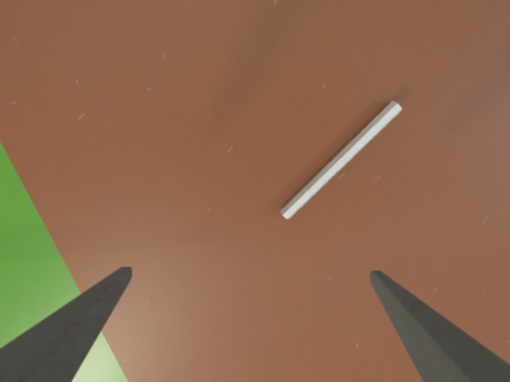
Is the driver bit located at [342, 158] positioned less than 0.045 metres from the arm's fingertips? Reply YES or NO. NO
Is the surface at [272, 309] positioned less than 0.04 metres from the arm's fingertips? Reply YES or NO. NO
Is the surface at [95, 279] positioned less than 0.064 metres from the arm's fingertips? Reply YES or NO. NO
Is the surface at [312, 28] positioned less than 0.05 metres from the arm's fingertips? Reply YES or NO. NO
